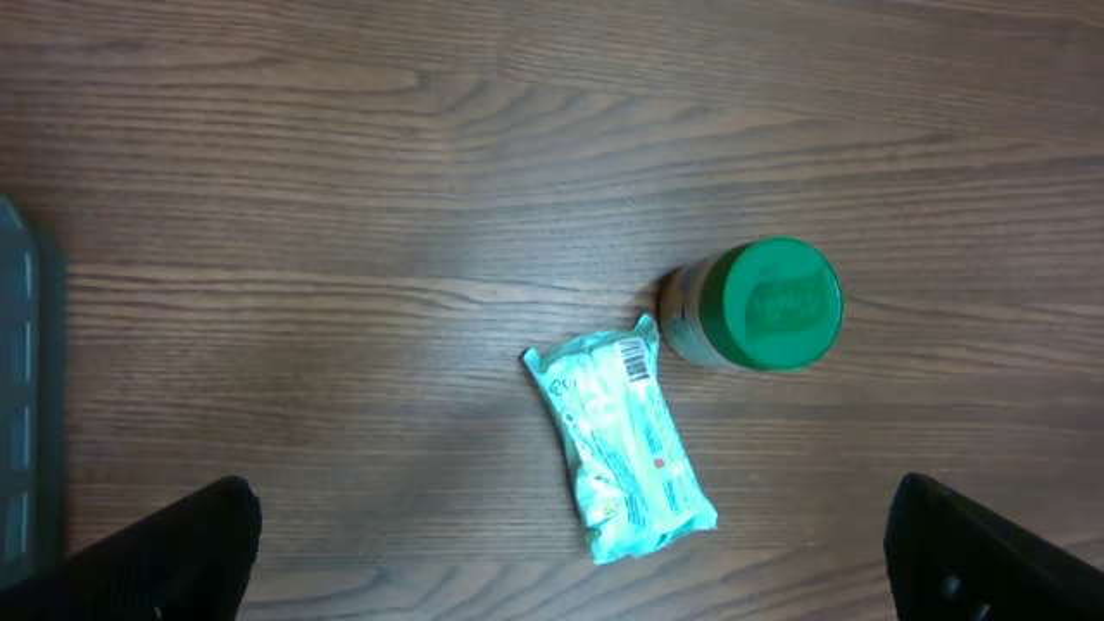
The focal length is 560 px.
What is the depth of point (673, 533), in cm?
31.3
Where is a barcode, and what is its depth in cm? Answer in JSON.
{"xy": [633, 361], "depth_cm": 31.8}
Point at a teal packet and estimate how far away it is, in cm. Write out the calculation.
Position in the image: (642, 501)
Endpoints: (588, 337), (656, 549)
Size in pixels = sqrt((656 - 588)**2 + (549 - 337)**2) = 223 px
True size ~ 12.3 cm
Distance = focal length * true size / size in pixels = 560 * 12.3 / 223 = 30.9 cm
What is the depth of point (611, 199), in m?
0.35
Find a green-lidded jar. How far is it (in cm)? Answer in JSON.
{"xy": [752, 301], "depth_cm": 26.7}
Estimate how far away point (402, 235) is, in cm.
32.2
